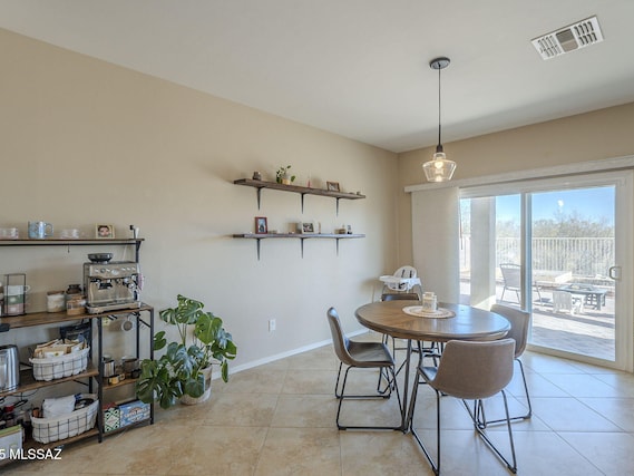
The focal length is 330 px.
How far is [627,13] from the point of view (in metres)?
1.94

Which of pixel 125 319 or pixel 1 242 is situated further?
pixel 125 319

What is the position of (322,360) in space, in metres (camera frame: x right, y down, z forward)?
(0.06, 1.33, 3.52)

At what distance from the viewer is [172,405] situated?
7.88ft

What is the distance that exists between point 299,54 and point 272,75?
384 millimetres

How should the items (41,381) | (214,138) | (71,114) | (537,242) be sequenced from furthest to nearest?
(537,242) → (214,138) → (71,114) → (41,381)

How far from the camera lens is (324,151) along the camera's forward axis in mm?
4077

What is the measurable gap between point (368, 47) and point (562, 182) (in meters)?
2.74

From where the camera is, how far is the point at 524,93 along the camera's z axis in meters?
2.99

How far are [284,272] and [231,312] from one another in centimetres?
74

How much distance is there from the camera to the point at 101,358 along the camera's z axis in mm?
2145

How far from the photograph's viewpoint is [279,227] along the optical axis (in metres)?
3.60

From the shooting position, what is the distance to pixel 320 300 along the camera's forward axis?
4000mm

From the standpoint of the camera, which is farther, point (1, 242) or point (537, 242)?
point (537, 242)

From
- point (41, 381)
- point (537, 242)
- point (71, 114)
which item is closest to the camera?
point (41, 381)

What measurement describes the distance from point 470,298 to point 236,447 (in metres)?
3.45

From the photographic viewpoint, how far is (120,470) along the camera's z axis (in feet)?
6.16

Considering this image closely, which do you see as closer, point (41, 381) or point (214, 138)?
point (41, 381)

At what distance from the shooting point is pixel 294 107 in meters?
3.37

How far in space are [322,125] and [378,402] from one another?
300 cm

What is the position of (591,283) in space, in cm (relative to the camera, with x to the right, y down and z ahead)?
(294, 49, 345)

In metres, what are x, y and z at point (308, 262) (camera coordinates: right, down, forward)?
(-0.10, 0.29, 3.88)

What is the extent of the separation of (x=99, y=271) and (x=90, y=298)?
0.18m
